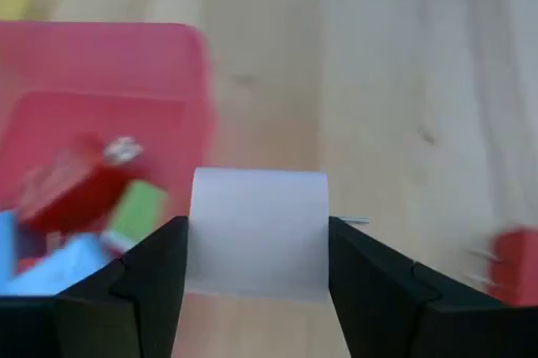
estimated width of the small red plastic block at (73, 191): 2.3in.
